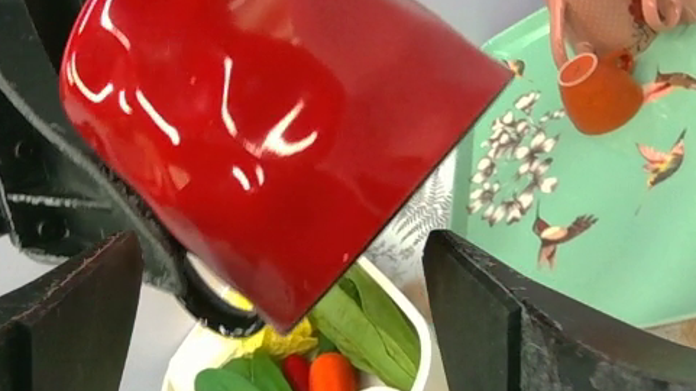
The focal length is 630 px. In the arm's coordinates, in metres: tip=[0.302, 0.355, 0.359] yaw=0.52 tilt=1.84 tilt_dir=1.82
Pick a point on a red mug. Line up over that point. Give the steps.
Red mug: pixel (272, 91)
Where the gripper would land: (281, 244)
Offset right in the picture ≈ 0.029 m
Offset up in the picture ≈ -0.011 m (measured in the arm's xy plane; from this camera angle, the point appears above the landing spot)
Picture right, in the arm's axes = (cos(yaw), sin(yaw)) = (cos(0.52), sin(0.52)) = (0.868, 0.497)
Picture up, in the arm's axes = (-sin(yaw), cos(yaw)) = (-0.497, 0.868)
Move = offset right × picture right + offset up × picture up = 0.029 × (0.868, 0.497) + (-0.011) × (-0.497, 0.868) = (0.031, 0.005) m
Goal = tip + move = (0.302, 0.355) + (0.031, 0.005) = (0.333, 0.360) m
Length of the move = √(0.031² + 0.005²) = 0.031 m
Lined up before the move (within 0.02 m)? 0.031 ≥ 0.02, so no
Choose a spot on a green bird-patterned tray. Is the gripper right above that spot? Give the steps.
Green bird-patterned tray: pixel (695, 215)
Where the gripper would land: (281, 244)
Offset right in the picture ≈ 0.102 m
Offset up in the picture ≈ 0.259 m
Picture right, in the arm's axes = (cos(yaw), sin(yaw)) = (cos(0.52), sin(0.52)) = (0.868, 0.497)
Picture up, in the arm's axes = (-sin(yaw), cos(yaw)) = (-0.497, 0.868)
Move = offset right × picture right + offset up × picture up = 0.102 × (0.868, 0.497) + 0.259 × (-0.497, 0.868) = (-0.040, 0.276) m
Goal = tip + move = (0.302, 0.355) + (-0.040, 0.276) = (0.262, 0.631) m
Length of the move = √((-0.040)² + 0.276²) = 0.279 m
Lined up (within 0.02 m)? 0.279 ≥ 0.02, so no
